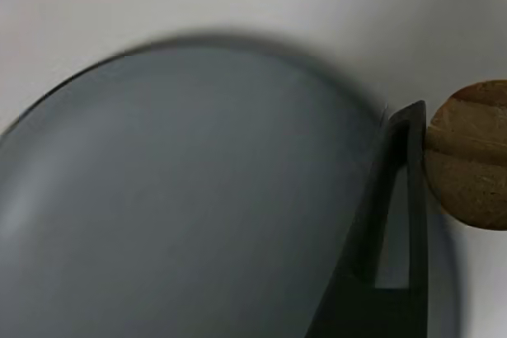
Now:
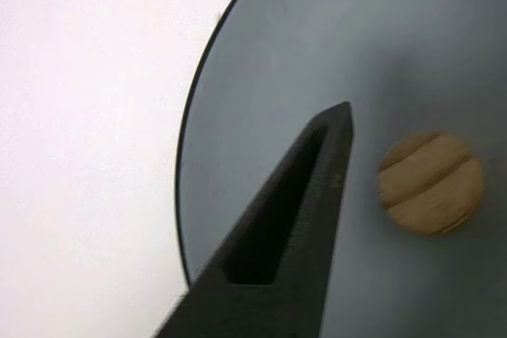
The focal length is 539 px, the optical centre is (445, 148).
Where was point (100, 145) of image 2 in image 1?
out of view
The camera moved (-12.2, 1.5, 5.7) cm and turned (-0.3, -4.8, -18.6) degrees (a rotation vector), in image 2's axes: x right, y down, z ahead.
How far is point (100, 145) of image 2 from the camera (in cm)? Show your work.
Same point in image 1: out of view, so can't triangulate
Depth ≈ 20.5 cm
